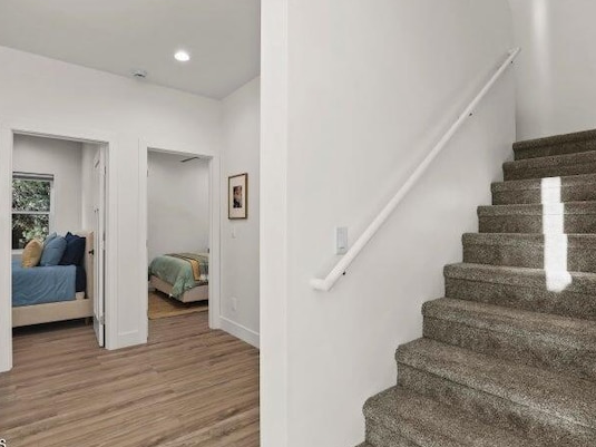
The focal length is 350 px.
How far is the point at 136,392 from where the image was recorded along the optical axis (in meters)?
2.46

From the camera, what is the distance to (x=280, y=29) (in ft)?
4.55

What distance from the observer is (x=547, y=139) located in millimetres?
2754

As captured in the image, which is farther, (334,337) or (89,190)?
(89,190)

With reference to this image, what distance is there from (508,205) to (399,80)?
117 cm

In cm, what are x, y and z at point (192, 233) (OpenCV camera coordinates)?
(-220, 21, 714)

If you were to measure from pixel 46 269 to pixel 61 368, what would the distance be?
1.65 meters

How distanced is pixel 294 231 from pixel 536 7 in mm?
3964

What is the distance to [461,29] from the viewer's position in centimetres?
234

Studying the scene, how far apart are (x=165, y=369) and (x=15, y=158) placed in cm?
512

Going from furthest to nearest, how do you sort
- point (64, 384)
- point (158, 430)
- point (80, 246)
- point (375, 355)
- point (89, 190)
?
point (89, 190) > point (80, 246) > point (64, 384) > point (158, 430) > point (375, 355)

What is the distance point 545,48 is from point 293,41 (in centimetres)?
344

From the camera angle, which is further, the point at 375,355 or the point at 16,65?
the point at 16,65

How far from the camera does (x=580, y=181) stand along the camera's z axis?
218 centimetres

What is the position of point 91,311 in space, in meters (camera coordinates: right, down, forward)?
(-2.52, 1.08, 4.14)

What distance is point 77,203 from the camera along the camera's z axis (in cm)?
628

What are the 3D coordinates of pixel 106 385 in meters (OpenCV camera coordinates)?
(-1.46, 1.23, 2.58)

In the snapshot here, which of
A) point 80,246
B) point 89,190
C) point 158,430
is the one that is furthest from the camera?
point 89,190

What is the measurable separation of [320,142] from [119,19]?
7.04ft

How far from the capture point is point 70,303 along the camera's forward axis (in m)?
4.00

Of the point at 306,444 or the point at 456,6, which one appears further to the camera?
the point at 456,6

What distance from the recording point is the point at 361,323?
163 centimetres

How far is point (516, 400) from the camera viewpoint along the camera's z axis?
4.45ft
